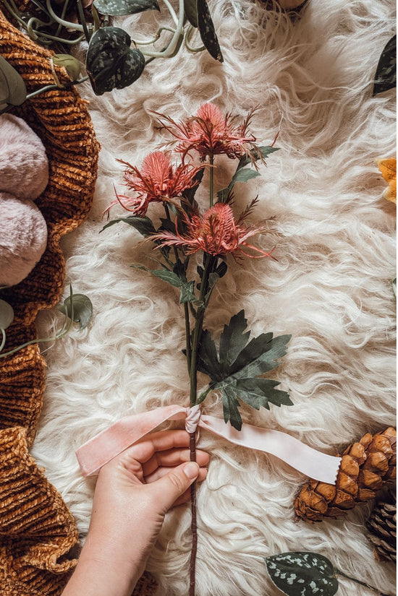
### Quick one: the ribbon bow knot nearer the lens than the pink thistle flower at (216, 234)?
No.

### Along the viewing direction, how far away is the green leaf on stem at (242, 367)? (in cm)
Approximately 49.3 centimetres.

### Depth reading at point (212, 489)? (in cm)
Approximately 53.0 centimetres.

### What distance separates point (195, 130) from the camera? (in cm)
Approximately 46.1 centimetres.

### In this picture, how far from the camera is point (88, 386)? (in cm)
Approximately 53.9 centimetres.

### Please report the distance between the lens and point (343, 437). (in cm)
Approximately 51.7 centimetres.

